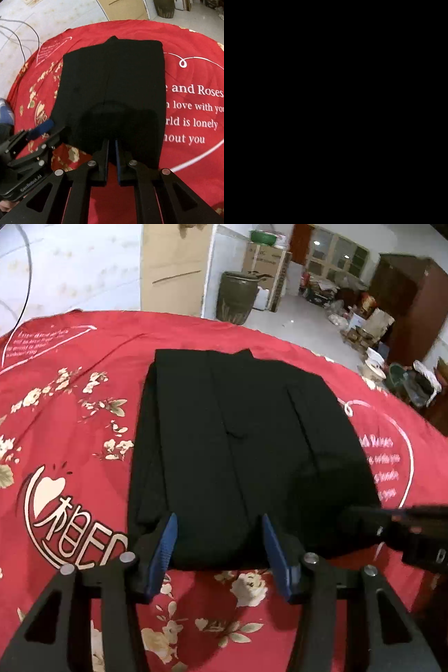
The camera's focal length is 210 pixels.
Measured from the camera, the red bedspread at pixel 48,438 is 6.0 inches away.
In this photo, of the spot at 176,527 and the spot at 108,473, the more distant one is the spot at 108,473.
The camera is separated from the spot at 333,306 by 106.3 inches.
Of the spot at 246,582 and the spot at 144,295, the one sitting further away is the spot at 144,295.
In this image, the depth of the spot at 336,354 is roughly 71.4 inches.
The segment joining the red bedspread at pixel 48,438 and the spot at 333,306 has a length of 161.3 inches.
